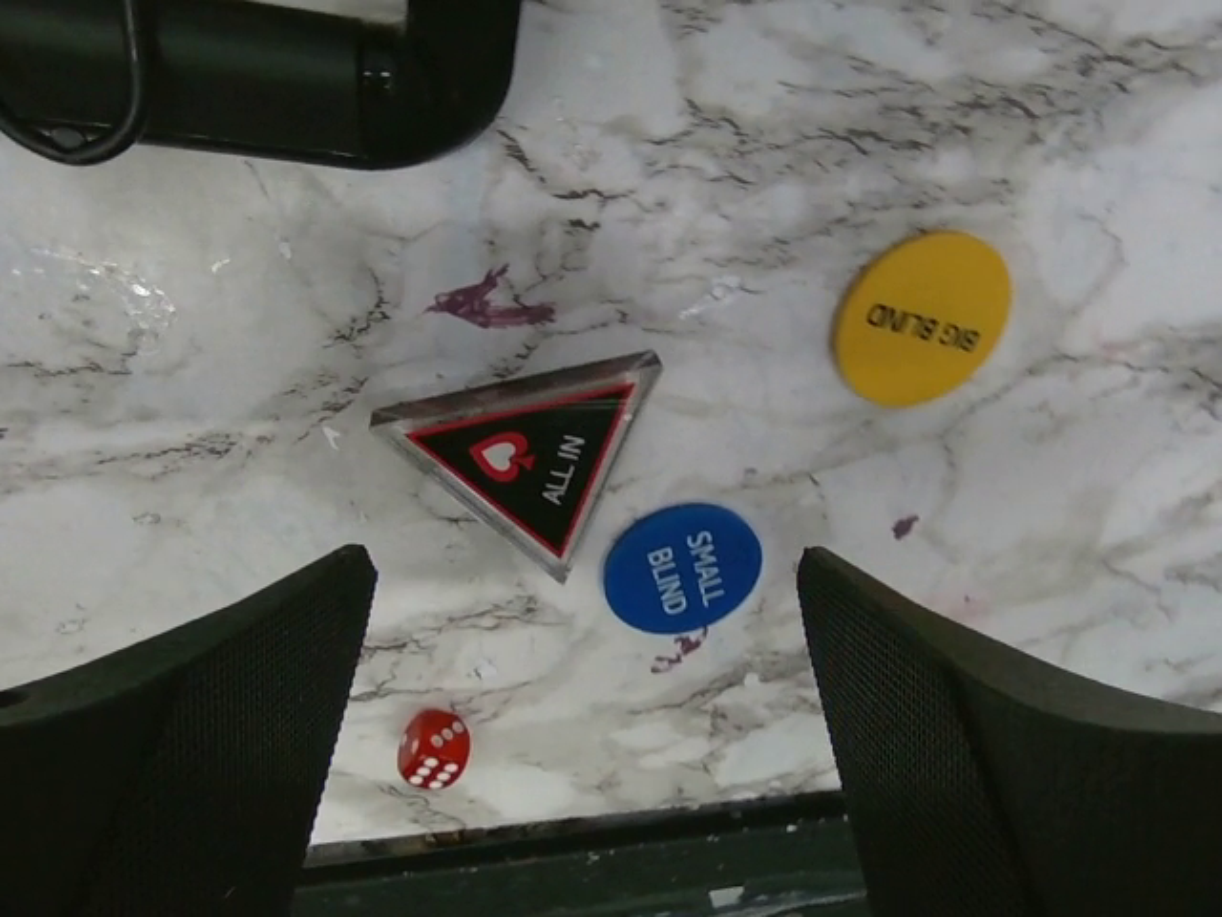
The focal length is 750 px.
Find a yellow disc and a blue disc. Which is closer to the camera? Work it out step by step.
Yellow disc: pixel (927, 310), depth: about 19.1 cm
Blue disc: pixel (680, 572), depth: about 22.5 cm
Comparison: 19.1 < 22.5
Closer: yellow disc
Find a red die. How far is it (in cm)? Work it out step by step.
Location: (434, 749)
Edges: (428, 787), (441, 712)
Size in the image = sqrt((441 - 428)^2 + (787 - 712)^2) = 76 px
True size: about 2.3 cm
Depth = focal length * true size / size in the image = 750 * 2.3 / 76 = 22.7 cm
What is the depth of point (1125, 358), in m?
0.217
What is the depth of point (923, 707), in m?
0.090
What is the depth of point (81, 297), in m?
0.155
